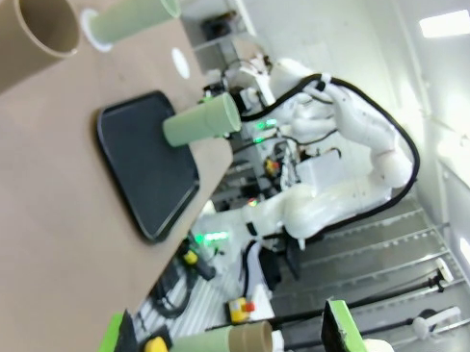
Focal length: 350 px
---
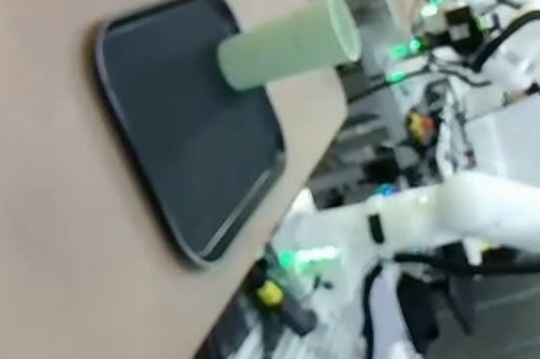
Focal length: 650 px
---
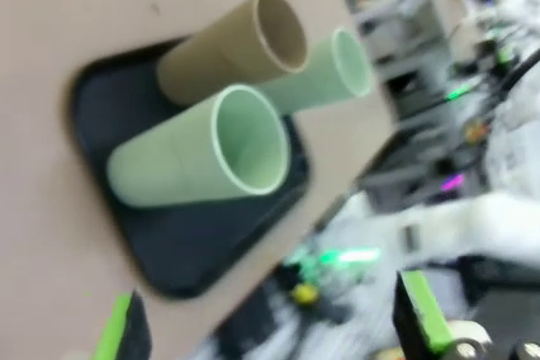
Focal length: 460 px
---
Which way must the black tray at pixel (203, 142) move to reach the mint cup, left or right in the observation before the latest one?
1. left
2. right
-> 2. right
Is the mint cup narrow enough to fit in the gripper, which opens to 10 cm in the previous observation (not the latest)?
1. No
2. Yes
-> 2. Yes
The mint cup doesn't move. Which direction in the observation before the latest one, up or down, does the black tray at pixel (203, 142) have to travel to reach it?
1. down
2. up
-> 2. up
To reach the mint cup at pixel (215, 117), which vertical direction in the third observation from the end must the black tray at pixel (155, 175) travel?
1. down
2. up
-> 2. up
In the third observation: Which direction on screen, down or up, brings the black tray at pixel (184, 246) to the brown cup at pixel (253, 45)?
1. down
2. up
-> 2. up
